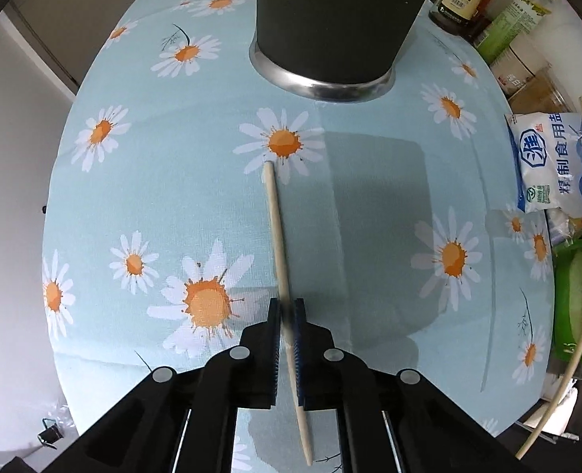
Q1. From the spot at (149, 90), how far is the table at (147, 201)? Report lengths in centimeters. Roughly is fine.
A1. 10

Q2. How far is the wooden chopstick at (275, 217) from the spot at (214, 181)? Report lengths in centimeters. Roughly is fine.
A2. 4

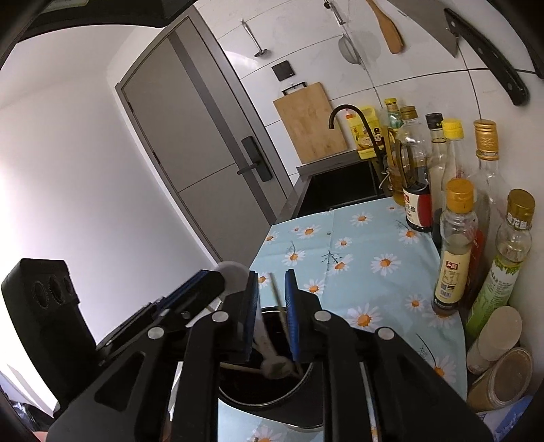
Q3. From the light blue daisy-print cloth at (357, 251), how far is the spot at (240, 79)? Report lengths in centimeters. Roughly is fine.
A3. 100

Q4. How far is the spot at (282, 236) from the spot at (406, 306)? Report lengths in centimeters. Roughly is fine.
A4. 43

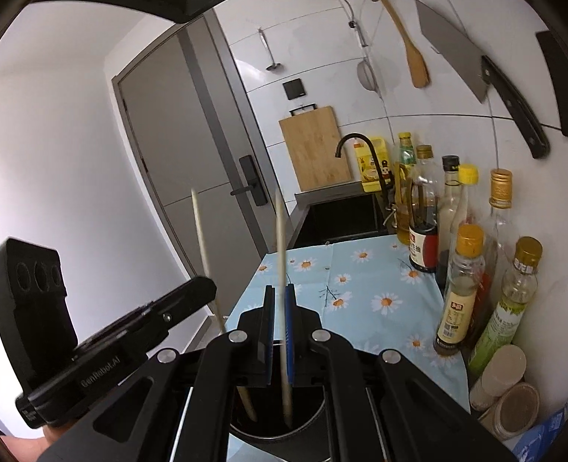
Q5. From the cloth at (354, 282), how far is the spot at (125, 304)? Report lengths in centimeters. Roughly is fine.
A5. 138

Q6. How far is the spot at (208, 383) from the spot at (391, 252)? Report lengths in centimeters. Roughly is fine.
A6. 56

